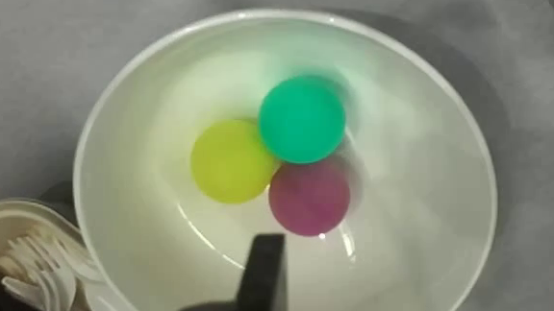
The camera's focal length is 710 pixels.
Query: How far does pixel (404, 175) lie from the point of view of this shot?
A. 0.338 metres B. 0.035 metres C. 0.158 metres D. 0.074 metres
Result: A
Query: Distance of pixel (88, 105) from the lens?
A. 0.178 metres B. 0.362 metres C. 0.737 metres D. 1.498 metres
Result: B
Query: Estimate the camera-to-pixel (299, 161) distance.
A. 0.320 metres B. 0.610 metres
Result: A
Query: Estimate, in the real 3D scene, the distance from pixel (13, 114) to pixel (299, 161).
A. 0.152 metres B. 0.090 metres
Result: A
